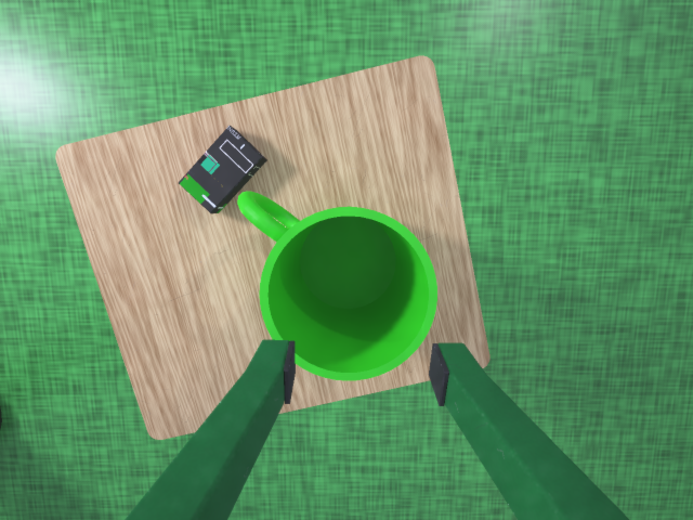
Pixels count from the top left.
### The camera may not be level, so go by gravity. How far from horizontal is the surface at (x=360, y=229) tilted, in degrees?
0

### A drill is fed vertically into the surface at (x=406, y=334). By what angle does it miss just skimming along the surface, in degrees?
0

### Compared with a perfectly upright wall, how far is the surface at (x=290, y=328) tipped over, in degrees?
0

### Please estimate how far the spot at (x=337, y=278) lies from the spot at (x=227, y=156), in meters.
0.13

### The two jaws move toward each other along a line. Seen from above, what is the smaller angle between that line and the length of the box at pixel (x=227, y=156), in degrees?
47

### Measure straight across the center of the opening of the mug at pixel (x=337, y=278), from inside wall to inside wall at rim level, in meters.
0.08

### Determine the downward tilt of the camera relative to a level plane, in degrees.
82

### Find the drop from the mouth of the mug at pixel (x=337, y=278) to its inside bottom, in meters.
0.12

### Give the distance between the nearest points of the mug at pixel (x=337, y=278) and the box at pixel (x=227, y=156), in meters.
0.03

